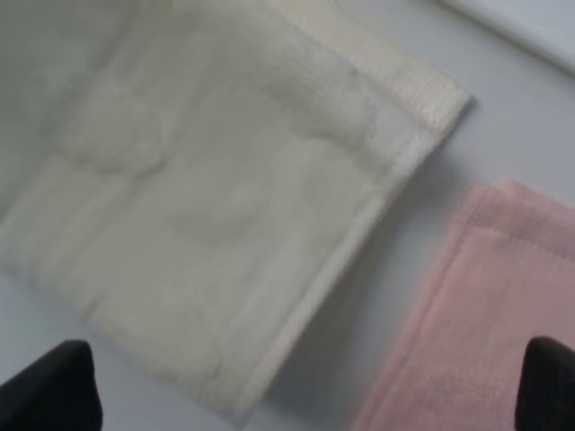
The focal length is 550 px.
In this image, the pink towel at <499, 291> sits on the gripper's right.
